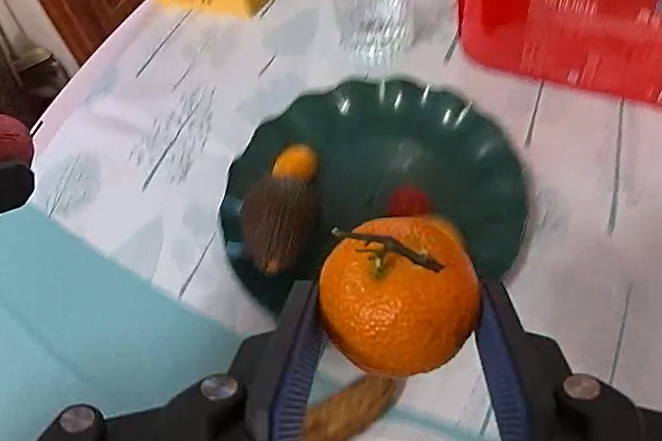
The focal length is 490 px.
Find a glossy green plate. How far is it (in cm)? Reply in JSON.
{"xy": [376, 138], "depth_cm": 42.6}
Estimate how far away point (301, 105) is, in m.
0.431
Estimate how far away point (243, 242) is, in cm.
36.0
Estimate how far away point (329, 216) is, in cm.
38.7
